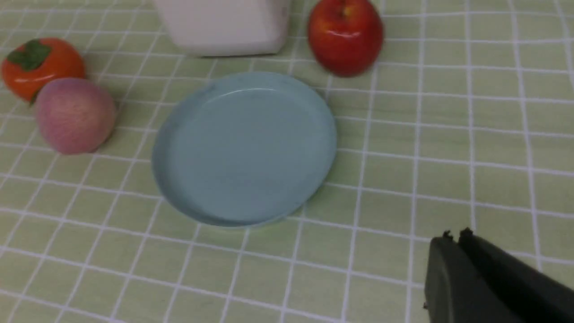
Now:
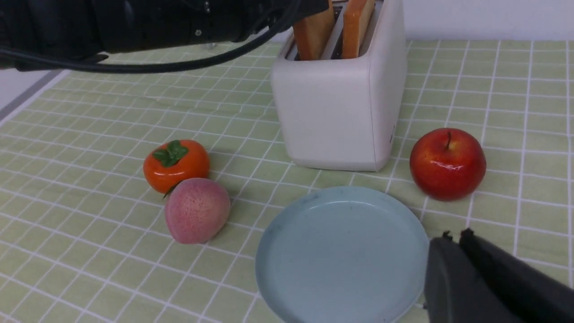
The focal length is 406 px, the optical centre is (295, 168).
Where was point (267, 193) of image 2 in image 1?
[158, 90]
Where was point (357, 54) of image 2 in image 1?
out of view
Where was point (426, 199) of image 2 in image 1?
[329, 77]
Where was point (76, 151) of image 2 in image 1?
out of view
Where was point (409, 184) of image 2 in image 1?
[311, 63]
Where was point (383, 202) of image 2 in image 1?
[285, 84]
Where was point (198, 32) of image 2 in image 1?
moved
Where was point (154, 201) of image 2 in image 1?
[27, 115]
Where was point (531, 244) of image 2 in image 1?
[429, 107]
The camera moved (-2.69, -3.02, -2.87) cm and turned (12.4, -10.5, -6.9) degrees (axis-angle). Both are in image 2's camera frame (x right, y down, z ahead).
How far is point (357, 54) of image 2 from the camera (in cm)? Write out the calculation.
Match in image 1: out of view, so can't triangulate
Depth by eye: about 43.4 cm
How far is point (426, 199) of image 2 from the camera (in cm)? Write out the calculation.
Match in image 1: (329, 77)
Lens distortion: small
With the camera's turn undone = (329, 77) rotated by (-12.4, 10.5, 6.9) degrees = (410, 174)
Disparity in y = 174 - 199 = -25 px
Pixels from centre = 174 - 168 = 6 px
Depth = (focal length * move down - pixels from centre * move ahead) / disparity = (406 * (-3.02) - 6 * (-2.87)) / (-25) = (-1226.12 - (-17.22)) / (-25) = -1208.9 / (-25) = 48.4 cm
